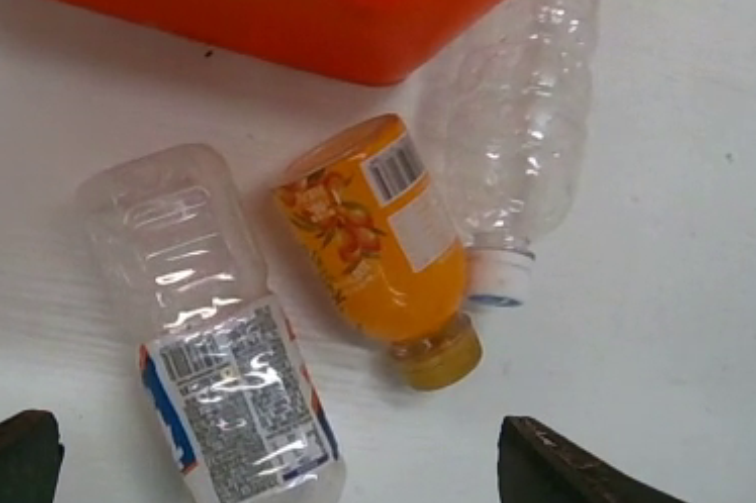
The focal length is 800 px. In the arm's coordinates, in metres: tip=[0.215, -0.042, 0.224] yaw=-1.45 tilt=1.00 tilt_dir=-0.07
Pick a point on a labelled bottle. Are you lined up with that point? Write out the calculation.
Labelled bottle: at (221, 394)
Where the gripper would land if it went straight down: (169, 421)
Offset right in the picture ≈ 0.018 m
Offset up in the picture ≈ 0.010 m
Picture right, in the arm's axes = (cos(yaw), sin(yaw)) = (cos(-1.45), sin(-1.45)) = (0.121, -0.993)
Picture up, in the arm's axes = (-sin(yaw), cos(yaw)) = (0.993, 0.121)
Move = offset right × picture right + offset up × picture up = 0.018 × (0.121, -0.993) + 0.010 × (0.993, 0.121) = (0.012, -0.017) m
Goal = tip + move = (0.215, -0.042) + (0.012, -0.017) = (0.227, -0.059) m
Length of the move = √(0.012² + (-0.017)²) = 0.021 m
Lined up (within 0.02 m)? 0.021 ≥ 0.02, so no
